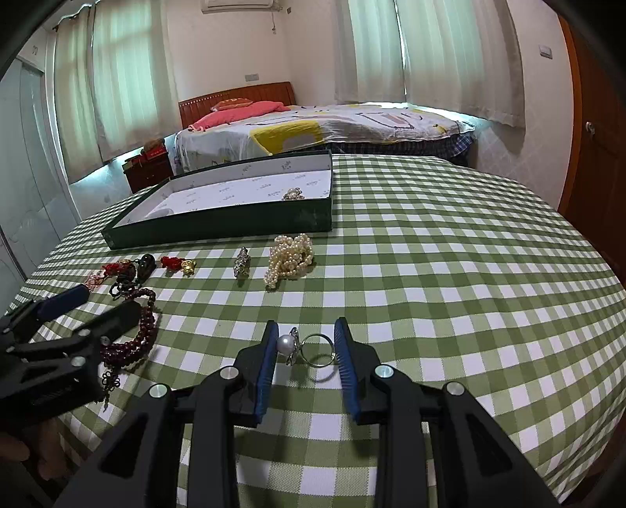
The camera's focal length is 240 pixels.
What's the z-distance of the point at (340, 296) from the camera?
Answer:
The depth is 6.5 in.
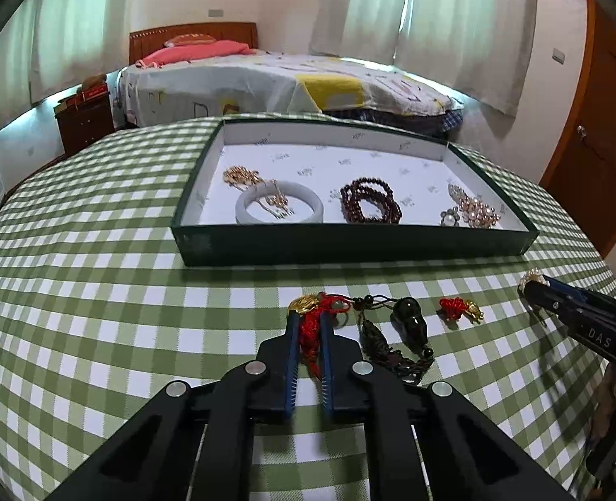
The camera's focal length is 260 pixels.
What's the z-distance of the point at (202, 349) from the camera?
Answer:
The depth is 4.7 in.
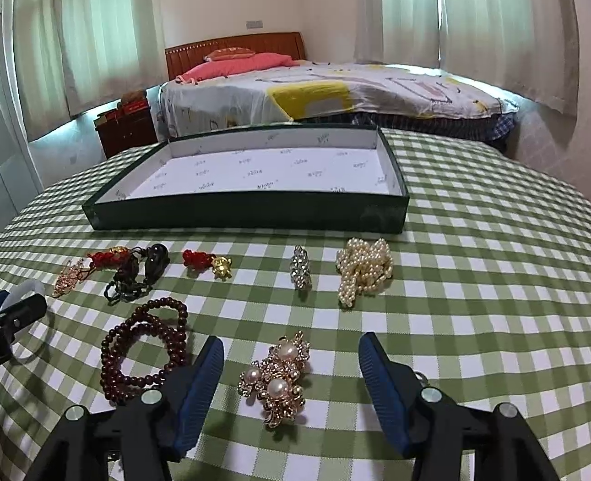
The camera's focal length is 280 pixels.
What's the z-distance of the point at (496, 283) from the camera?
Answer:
The depth is 6.6 in.
